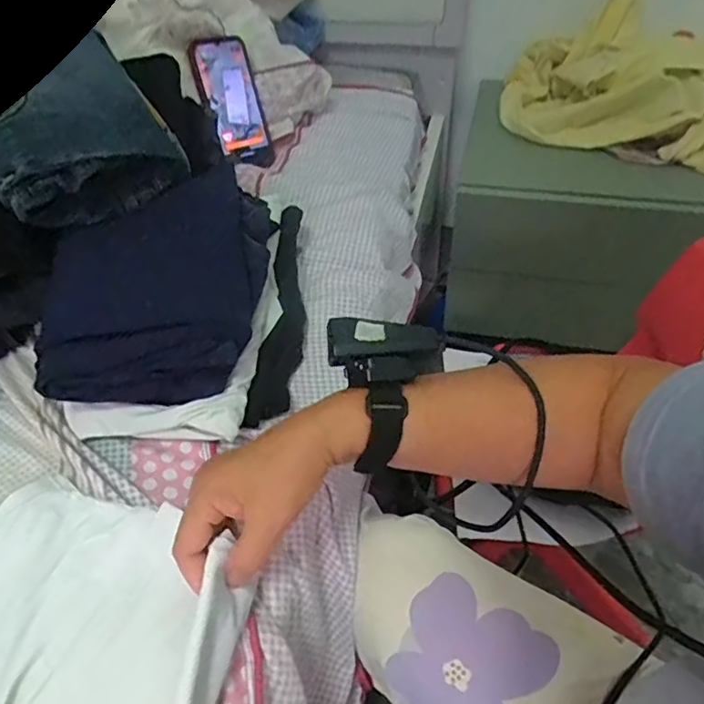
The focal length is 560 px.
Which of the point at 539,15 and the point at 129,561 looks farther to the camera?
the point at 539,15

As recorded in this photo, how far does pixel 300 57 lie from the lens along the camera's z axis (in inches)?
27.52

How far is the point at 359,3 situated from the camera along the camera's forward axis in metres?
0.805

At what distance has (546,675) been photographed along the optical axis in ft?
1.327

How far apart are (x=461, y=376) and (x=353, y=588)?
7.82 inches

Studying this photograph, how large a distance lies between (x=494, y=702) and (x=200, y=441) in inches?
11.30

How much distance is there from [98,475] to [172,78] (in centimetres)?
41.2

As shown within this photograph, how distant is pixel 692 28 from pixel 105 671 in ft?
2.503

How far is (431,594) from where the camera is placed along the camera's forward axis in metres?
0.435

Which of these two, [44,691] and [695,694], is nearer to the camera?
[695,694]

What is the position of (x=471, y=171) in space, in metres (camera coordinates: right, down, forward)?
(0.203, -0.306, 0.959)

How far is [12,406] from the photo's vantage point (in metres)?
0.476

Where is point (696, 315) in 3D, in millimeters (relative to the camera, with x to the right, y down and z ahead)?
(366, -39, 601)

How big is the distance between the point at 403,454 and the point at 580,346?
66.0 centimetres

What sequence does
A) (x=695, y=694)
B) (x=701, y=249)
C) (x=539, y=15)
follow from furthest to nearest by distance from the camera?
(x=539, y=15), (x=701, y=249), (x=695, y=694)

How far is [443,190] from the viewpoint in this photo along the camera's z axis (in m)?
1.033

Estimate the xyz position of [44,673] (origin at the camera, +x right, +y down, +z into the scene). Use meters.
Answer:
(-0.183, 0.191, 0.335)

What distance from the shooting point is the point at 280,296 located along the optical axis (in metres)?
0.516

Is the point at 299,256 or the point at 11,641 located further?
the point at 299,256

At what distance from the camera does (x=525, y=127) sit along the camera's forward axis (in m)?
0.796

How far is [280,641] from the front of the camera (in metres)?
0.367

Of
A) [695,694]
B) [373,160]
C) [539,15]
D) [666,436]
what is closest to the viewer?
[695,694]

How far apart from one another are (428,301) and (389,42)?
55.3cm
